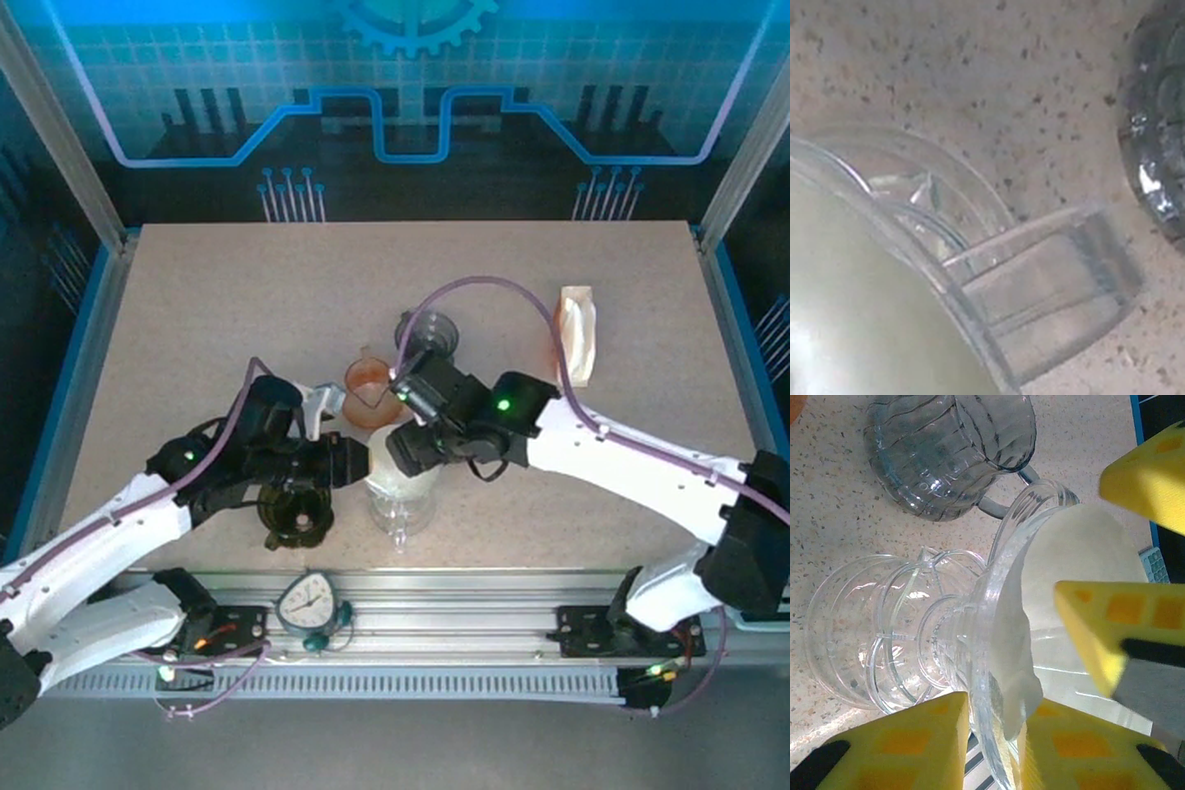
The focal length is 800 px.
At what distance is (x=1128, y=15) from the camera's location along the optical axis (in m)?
0.252

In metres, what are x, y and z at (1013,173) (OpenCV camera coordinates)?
(0.008, -0.008, 0.257)

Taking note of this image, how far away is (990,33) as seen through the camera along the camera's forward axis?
0.834ft

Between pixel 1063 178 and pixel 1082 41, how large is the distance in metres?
0.044

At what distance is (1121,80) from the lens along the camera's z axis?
253 mm

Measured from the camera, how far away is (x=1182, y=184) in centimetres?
21.3

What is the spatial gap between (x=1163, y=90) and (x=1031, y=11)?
0.059 meters

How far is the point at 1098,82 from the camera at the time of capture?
0.254m

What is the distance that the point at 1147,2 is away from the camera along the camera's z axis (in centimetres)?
25.2

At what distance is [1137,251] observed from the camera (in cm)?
25.7

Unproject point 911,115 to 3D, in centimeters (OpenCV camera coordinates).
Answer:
(-2.5, -2.7, 25.7)

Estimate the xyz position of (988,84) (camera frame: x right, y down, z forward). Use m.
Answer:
(0.000, -0.037, 0.255)

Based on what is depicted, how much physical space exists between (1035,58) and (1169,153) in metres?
0.062

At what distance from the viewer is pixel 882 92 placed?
0.256 metres

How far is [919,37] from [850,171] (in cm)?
4.9

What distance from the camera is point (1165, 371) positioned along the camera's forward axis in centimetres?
25.9
